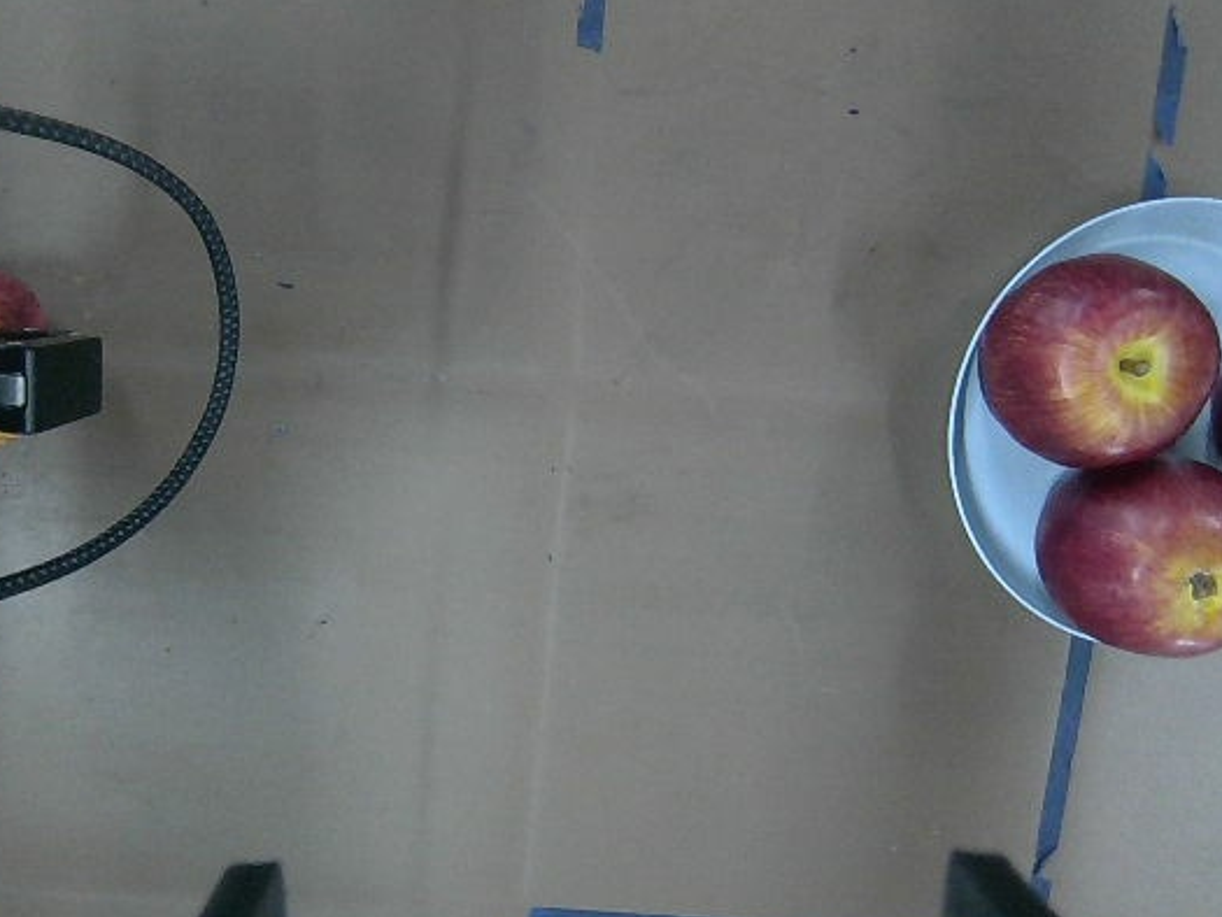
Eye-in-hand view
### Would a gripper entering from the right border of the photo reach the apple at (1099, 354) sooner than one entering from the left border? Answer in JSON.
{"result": "yes"}

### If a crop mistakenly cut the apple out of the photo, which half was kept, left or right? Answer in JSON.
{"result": "left"}

